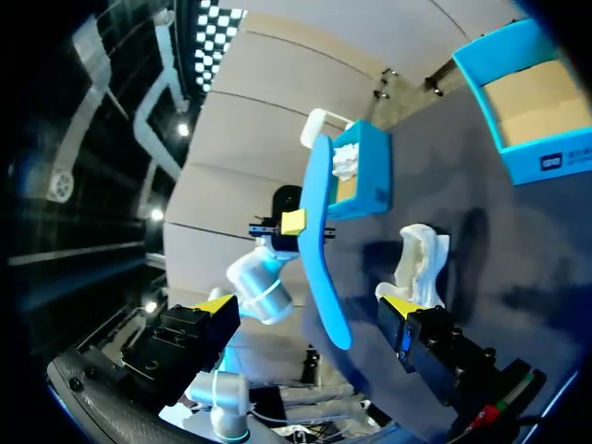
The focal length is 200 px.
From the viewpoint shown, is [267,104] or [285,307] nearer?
[285,307]

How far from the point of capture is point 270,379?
195.8cm

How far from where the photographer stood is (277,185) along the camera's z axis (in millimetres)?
2014

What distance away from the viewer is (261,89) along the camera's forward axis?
1627 mm

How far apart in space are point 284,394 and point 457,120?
1.802 metres

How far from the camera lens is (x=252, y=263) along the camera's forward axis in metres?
0.434

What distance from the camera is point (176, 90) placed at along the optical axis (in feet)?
10.569

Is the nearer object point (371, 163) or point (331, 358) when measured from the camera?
point (371, 163)

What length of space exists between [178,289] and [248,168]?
4.998 ft

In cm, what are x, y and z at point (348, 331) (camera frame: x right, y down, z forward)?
(4.3, 11.5, 19.0)

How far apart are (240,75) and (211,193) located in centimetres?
130.2

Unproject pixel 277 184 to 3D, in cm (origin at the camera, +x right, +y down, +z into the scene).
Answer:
(-33.2, -45.5, 201.8)

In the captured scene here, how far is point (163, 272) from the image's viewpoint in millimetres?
4597

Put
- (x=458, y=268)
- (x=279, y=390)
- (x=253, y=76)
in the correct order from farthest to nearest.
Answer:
1. (x=253, y=76)
2. (x=279, y=390)
3. (x=458, y=268)

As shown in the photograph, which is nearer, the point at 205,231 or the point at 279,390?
the point at 279,390

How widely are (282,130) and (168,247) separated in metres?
1.647

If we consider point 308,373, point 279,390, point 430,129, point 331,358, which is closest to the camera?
point 430,129

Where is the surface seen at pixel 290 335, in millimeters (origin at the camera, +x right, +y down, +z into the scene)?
(-223, 1314, 2111)

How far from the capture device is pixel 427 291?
33.8 centimetres

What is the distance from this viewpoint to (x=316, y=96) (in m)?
1.806

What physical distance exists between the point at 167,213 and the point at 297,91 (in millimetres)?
1796

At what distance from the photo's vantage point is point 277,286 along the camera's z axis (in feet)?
1.441

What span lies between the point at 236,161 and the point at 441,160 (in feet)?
6.093
